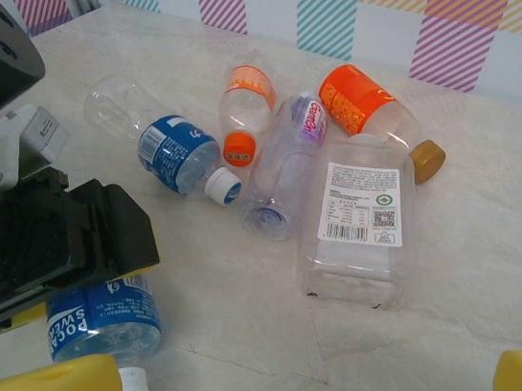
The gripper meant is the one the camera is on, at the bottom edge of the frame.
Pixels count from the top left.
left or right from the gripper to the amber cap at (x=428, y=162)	Right.
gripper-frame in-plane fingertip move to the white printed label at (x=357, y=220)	4.1 cm right and 4.5 cm down.
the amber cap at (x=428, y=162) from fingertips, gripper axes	11.7 cm right, 2.5 cm down and 27.4 cm forward.
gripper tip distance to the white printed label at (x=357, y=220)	19.9 cm.
